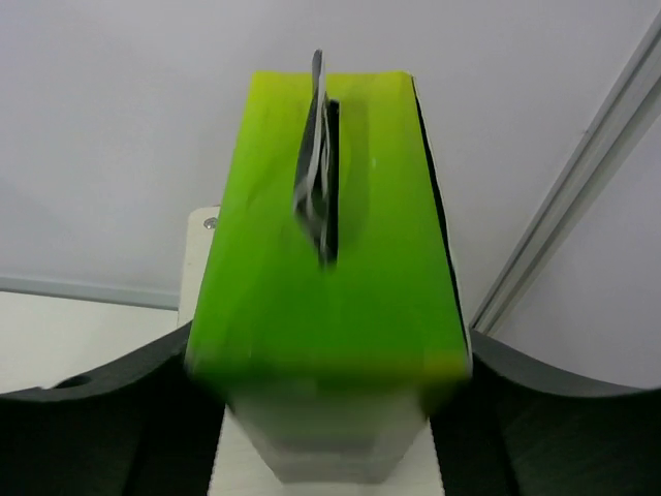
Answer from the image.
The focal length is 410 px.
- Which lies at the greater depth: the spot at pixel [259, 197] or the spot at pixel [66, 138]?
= spot at pixel [66, 138]
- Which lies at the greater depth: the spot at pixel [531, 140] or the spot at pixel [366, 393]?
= spot at pixel [531, 140]
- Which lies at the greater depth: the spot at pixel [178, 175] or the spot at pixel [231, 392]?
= spot at pixel [178, 175]
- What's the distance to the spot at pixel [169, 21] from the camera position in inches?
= 13.3
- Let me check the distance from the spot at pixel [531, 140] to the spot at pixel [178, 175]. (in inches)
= 15.1
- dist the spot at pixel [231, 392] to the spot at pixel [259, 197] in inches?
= 1.7
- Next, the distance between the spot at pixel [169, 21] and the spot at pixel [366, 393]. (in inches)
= 14.5
